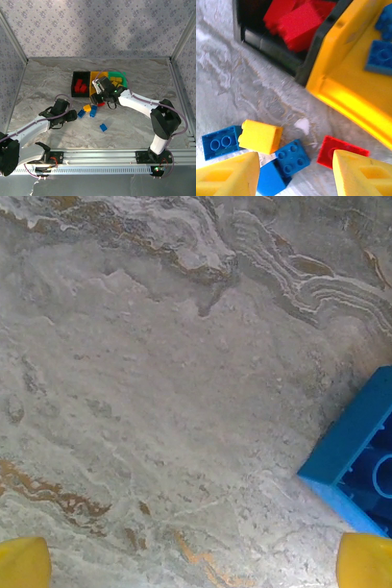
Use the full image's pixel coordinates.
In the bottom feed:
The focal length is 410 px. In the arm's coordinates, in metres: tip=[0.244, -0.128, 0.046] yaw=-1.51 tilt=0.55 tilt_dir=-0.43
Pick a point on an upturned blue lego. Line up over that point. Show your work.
Upturned blue lego: at (389, 450)
Where the gripper would land: (160, 521)
Offset right in the image ~ 0.066 m
Offset up in the image ~ 0.021 m
Image right, in the arm's axes = (cos(yaw), sin(yaw)) = (cos(-1.51), sin(-1.51)) = (0.061, -0.998)
Image up, in the arm's axes = (-sin(yaw), cos(yaw)) = (0.998, 0.061)
Move = offset right * image right + offset up * image up = 0.066 * (0.061, -0.998) + 0.021 * (0.998, 0.061) = (0.025, -0.065) m
Goal = tip + move = (0.244, -0.128) + (0.025, -0.065) = (0.269, -0.193) m
Length of the move = sqrt(0.025**2 + (-0.065)**2) = 0.070 m
Lined up already (within 0.02 m)? 0.070 >= 0.02, so no
